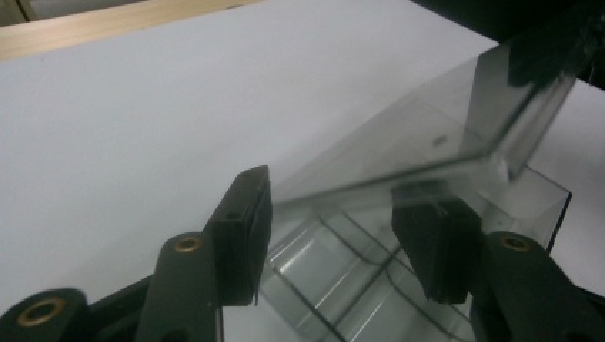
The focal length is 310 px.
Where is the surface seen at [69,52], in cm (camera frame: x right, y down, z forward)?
(-21.4, -11.0, 28.1)

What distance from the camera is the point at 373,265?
196 millimetres

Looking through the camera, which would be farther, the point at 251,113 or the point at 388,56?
the point at 388,56

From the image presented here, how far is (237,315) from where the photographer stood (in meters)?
0.17

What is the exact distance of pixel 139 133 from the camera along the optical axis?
0.23m

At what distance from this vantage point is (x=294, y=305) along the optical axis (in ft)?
0.57

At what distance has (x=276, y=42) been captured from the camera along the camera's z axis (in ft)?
1.16

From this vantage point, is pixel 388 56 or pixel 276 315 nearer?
pixel 276 315

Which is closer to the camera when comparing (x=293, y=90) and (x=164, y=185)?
(x=164, y=185)

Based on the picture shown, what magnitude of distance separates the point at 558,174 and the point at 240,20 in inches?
14.75

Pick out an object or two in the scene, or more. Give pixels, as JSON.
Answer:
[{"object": "lid", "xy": [428, 134]}]

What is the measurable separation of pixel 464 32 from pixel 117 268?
0.52 meters

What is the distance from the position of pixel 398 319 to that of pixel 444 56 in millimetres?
350

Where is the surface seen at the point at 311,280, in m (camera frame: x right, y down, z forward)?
(0.005, 0.065, 0.184)

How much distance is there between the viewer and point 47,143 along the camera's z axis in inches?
8.47

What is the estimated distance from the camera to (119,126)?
0.774 feet

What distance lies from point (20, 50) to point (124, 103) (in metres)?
0.16

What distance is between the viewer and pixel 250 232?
3.03 inches
